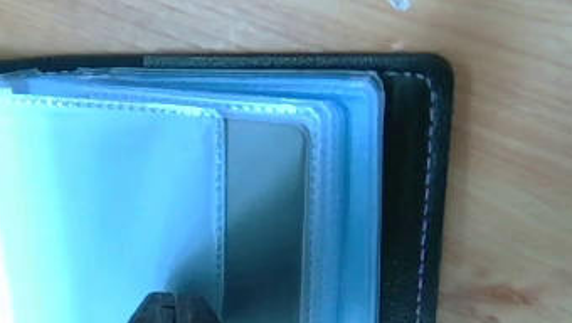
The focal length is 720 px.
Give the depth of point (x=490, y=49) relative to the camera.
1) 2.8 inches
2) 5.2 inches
2)

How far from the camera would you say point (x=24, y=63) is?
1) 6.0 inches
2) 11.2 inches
1)

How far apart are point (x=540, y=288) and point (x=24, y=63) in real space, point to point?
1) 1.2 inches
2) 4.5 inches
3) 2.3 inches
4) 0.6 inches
2)

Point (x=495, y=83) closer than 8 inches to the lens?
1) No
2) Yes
2)

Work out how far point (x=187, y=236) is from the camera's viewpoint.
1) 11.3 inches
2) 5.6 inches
2)

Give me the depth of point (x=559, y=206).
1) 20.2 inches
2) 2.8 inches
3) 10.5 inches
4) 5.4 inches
4)

